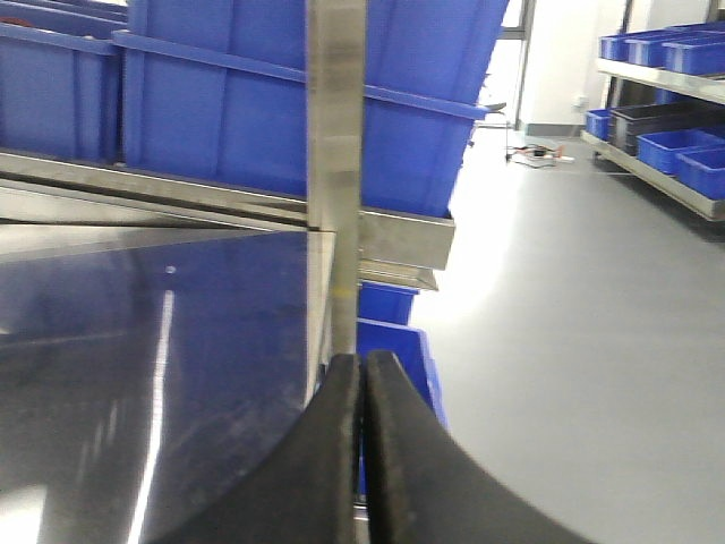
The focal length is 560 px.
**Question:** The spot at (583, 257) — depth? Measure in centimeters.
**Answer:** About 275.1 centimeters

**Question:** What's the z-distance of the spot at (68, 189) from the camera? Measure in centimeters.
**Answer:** About 70.8 centimeters

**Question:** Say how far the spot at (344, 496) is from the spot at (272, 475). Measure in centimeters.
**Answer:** About 1.1 centimeters

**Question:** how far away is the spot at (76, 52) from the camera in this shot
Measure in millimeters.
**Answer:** About 699 millimeters

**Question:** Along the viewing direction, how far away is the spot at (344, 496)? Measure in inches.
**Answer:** About 2.7 inches

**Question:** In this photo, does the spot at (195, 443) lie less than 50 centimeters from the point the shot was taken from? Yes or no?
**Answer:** Yes

